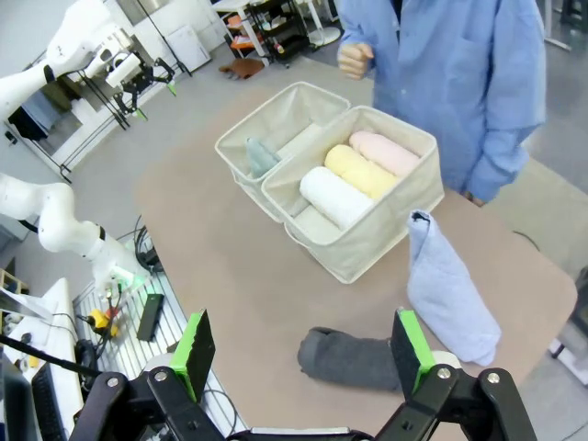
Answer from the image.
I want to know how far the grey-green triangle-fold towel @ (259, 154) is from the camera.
685 millimetres
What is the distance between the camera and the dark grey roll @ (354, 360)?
458 millimetres
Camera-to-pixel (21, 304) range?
743 millimetres
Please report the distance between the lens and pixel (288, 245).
707 millimetres
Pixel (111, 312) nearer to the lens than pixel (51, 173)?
yep
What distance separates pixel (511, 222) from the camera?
1449 millimetres
